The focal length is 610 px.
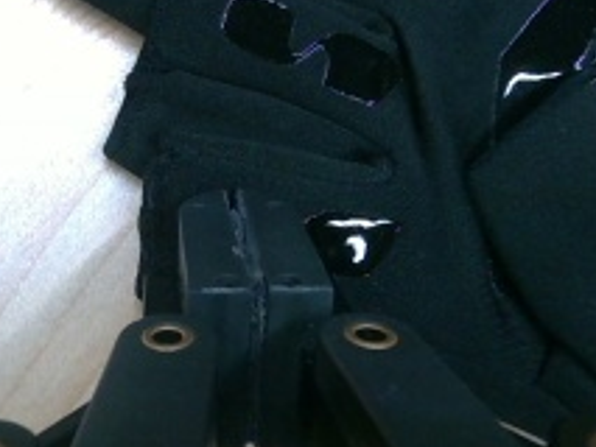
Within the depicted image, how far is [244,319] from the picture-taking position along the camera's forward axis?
0.081 meters

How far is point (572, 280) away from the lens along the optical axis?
11.5 centimetres

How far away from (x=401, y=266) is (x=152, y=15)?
2.49 inches

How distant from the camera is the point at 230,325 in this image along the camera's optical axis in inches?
3.18

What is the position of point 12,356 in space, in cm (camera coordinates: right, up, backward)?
(-5.1, -2.4, -10.2)

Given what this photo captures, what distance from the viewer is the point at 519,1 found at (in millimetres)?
123

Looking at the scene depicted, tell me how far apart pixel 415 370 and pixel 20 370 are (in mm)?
71

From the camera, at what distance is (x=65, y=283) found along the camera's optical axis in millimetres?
107

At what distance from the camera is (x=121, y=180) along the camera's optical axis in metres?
0.113

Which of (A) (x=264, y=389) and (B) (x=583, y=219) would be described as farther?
(B) (x=583, y=219)

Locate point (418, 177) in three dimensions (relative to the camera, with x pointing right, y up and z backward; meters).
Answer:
(0.021, 0.008, -0.113)

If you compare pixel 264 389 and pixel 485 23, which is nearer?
pixel 264 389

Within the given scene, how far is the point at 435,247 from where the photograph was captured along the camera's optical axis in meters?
0.111

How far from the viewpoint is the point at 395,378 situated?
69mm

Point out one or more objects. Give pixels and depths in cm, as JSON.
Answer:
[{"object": "glove", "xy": [496, 129], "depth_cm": 11.9}]

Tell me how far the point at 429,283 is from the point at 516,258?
0.016 metres

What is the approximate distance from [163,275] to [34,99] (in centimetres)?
4.4

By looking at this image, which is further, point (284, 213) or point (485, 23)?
point (485, 23)
